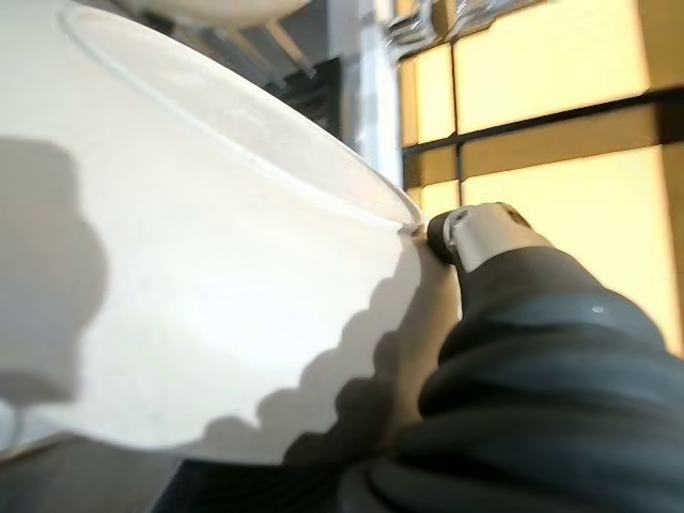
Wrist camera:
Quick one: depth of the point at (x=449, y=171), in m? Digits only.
0.369
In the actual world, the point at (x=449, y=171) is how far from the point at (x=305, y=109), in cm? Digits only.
18.3
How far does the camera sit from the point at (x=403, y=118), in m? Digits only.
0.349
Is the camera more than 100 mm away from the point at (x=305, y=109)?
Yes.
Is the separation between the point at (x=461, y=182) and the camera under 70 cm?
Yes.
